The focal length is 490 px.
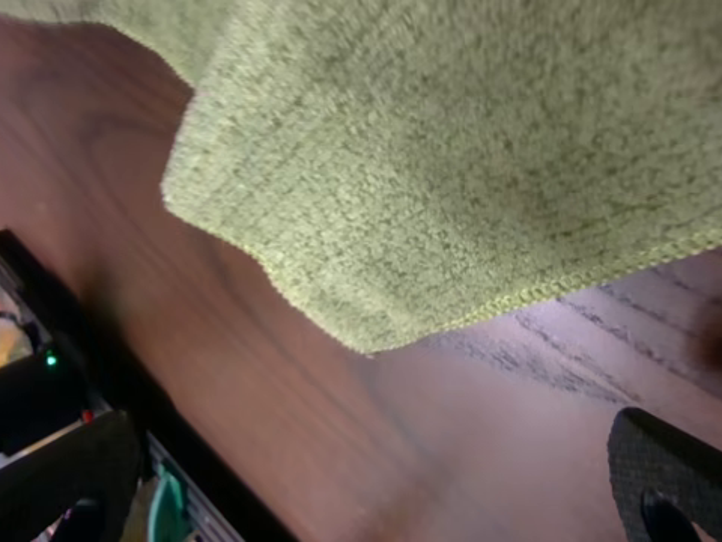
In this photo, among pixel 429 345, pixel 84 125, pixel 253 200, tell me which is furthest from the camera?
pixel 84 125

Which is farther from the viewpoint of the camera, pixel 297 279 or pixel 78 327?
pixel 78 327

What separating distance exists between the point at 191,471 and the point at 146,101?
219 millimetres

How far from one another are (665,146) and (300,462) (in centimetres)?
20.4

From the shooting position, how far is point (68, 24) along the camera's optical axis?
0.23m

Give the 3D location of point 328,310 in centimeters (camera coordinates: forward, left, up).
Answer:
(15.1, 1.0, -1.2)

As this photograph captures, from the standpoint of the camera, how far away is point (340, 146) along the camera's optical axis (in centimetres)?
10.6

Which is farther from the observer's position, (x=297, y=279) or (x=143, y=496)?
(x=143, y=496)

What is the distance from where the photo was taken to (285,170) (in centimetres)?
11.6

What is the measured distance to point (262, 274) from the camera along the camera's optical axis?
19.5 cm

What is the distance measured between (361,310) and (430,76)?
75mm

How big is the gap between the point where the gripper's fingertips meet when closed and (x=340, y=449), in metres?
0.12

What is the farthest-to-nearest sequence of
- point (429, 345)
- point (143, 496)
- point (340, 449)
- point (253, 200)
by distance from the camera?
point (143, 496) → point (340, 449) → point (429, 345) → point (253, 200)

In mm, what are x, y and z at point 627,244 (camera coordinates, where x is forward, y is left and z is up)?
(95, -52, 5)

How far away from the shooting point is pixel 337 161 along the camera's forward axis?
11.0 centimetres

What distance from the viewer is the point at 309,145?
0.355 ft

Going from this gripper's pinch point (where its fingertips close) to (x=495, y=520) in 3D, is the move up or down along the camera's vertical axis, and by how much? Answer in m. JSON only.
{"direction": "down", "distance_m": 0.045}

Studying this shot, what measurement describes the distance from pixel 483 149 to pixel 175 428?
303 mm

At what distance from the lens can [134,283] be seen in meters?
0.29

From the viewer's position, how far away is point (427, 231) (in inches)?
4.55

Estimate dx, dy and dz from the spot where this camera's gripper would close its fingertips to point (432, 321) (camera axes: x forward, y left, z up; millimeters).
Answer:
(41, -19, 20)

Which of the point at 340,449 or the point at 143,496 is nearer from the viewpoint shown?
the point at 340,449

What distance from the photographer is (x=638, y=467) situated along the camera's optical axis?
8.2 centimetres

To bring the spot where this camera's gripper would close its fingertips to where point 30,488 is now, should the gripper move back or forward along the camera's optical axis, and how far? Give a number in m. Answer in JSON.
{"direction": "back", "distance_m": 0.026}

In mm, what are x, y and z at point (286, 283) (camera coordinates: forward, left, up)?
(149, 23, -4)

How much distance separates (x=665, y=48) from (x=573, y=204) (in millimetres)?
31

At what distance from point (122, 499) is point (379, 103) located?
0.295ft
